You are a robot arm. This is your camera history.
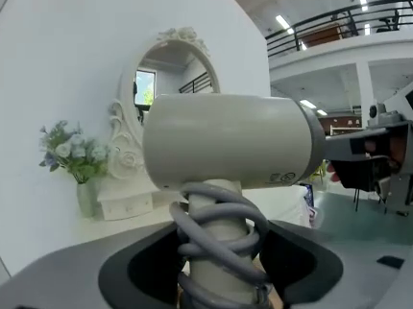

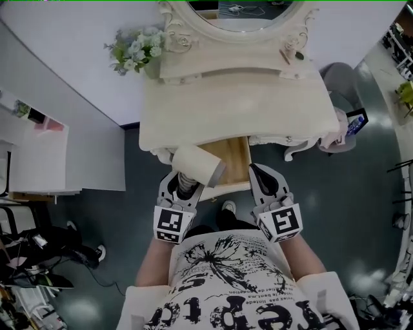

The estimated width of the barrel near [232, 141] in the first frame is 5.0 cm.
